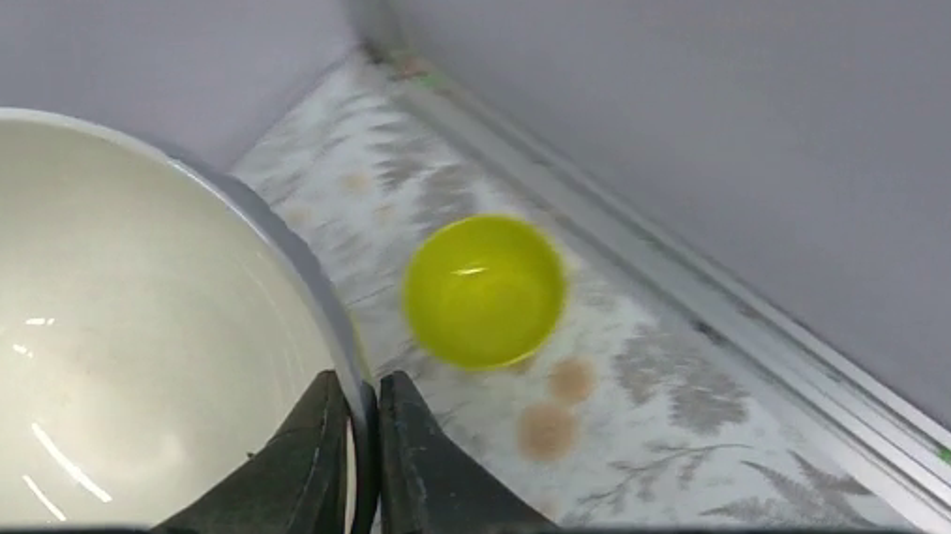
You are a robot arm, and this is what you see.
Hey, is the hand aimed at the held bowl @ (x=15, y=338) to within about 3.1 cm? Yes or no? no
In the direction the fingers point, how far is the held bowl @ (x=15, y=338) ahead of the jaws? 0.9 in
